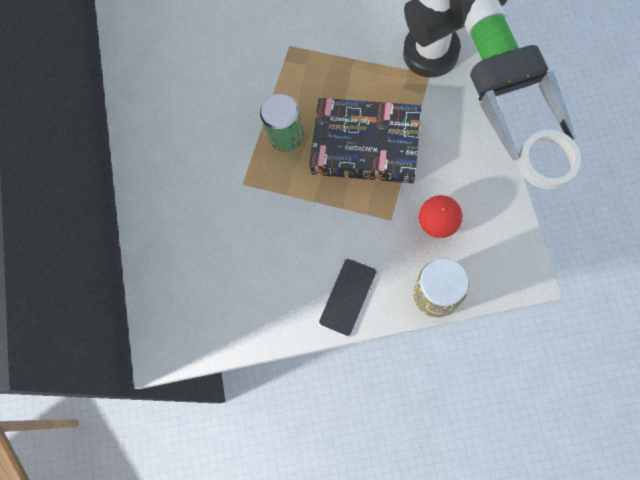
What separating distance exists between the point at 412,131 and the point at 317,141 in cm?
18.4

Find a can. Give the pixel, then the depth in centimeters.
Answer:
[282, 122], 109.6 centimeters

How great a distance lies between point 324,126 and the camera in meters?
1.15

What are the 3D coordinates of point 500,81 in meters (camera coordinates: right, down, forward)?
(0.304, -0.267, 0.991)

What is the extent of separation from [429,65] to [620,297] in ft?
3.74

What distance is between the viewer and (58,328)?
2.972 ft

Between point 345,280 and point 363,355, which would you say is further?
point 363,355

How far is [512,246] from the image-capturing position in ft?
3.64

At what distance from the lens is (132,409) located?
74.67 inches

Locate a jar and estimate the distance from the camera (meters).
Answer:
[441, 287], 0.974 meters

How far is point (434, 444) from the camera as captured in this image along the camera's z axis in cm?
179.5

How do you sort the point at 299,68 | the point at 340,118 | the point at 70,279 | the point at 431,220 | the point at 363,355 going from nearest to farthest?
the point at 70,279 < the point at 431,220 < the point at 340,118 < the point at 299,68 < the point at 363,355

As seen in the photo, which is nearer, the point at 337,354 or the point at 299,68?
the point at 299,68

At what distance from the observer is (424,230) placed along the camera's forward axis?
109.4 centimetres

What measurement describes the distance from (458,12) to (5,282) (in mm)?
852

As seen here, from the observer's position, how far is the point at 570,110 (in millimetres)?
2065

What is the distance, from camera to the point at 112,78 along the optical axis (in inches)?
50.47

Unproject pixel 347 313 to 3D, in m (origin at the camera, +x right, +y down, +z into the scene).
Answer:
(0.051, 0.136, 1.090)

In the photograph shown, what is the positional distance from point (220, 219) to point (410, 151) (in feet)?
1.30
